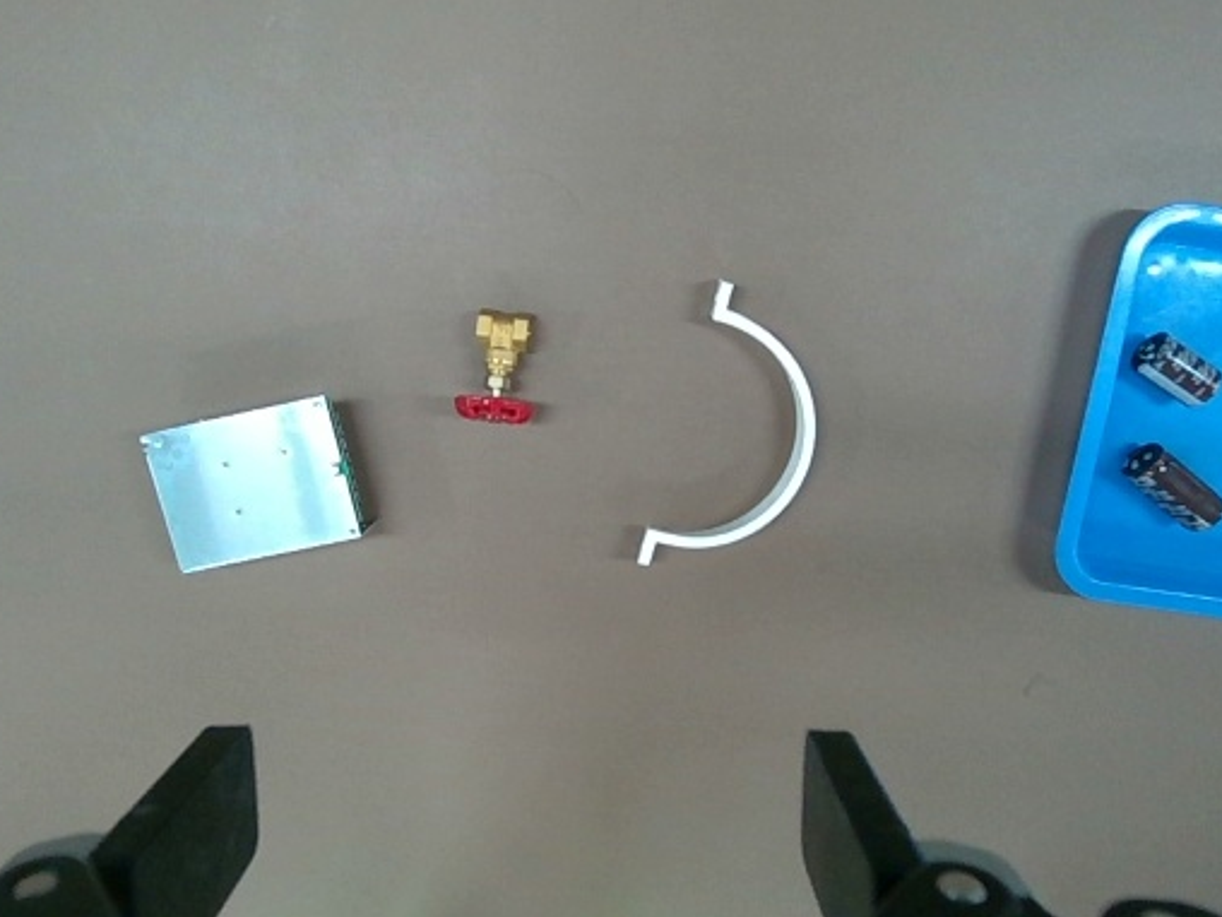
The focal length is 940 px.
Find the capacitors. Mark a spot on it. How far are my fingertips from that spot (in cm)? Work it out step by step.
Where the fingertips would meet: at (528, 781), depth ~ 16.4 cm
Capacitors: at (1177, 484), depth ~ 61.5 cm
Ahead = object depth - fingertip depth = 61.5 - 16.4 = 45.1 cm
Right of the fingertips ~ 40.3 cm
Down from the fingertips ~ -2.5 cm
Distance = sqrt(ahead**2 + right**2 + down**2) = sqrt(45.1**2 + 40.3**2 + (-2.5)**2) = 60.5 cm
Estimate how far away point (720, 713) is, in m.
0.677
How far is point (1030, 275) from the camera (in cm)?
62.0
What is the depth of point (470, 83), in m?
0.610
